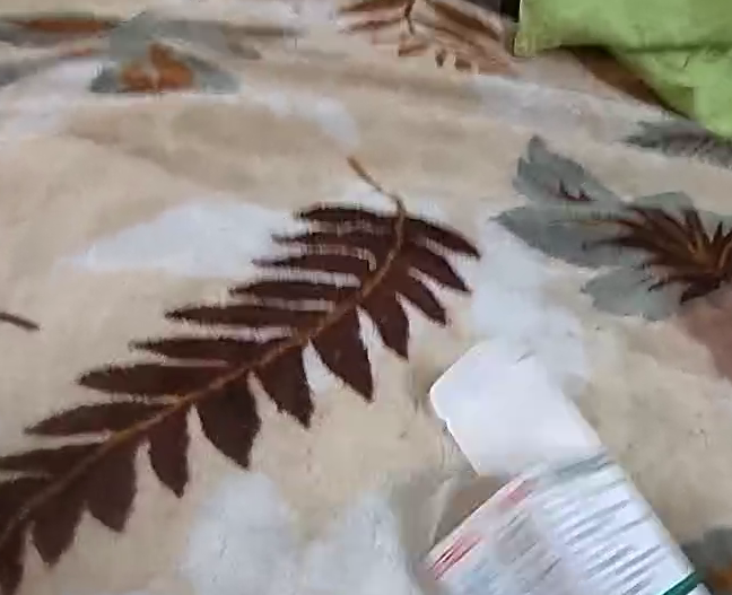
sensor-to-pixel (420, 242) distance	24.2 centimetres
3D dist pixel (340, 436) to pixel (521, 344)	7.5 centimetres
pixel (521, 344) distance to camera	22.2 centimetres
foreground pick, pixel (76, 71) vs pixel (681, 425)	pixel (681, 425)
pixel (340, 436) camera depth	17.8 centimetres
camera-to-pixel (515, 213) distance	27.3 centimetres
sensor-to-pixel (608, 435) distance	20.5 centimetres
